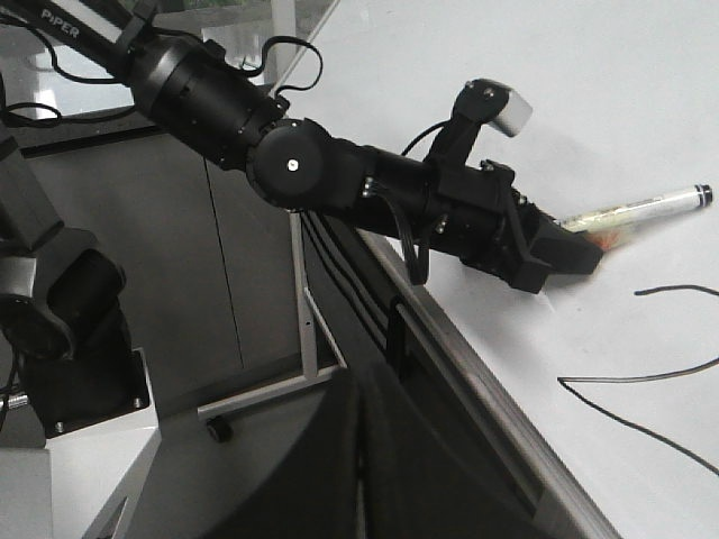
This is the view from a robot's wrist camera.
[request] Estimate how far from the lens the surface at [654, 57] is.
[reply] Around 42.3 cm.
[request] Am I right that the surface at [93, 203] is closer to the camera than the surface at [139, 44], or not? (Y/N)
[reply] N
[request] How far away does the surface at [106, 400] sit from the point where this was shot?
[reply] 51.3 cm.
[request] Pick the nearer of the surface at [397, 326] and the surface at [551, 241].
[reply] The surface at [551, 241].
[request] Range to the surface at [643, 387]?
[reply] 35.3 cm, roughly.
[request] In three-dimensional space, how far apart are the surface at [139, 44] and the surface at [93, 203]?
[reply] Close to 79.6 cm.
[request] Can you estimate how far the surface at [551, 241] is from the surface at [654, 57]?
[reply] About 18.3 cm, straight-line.
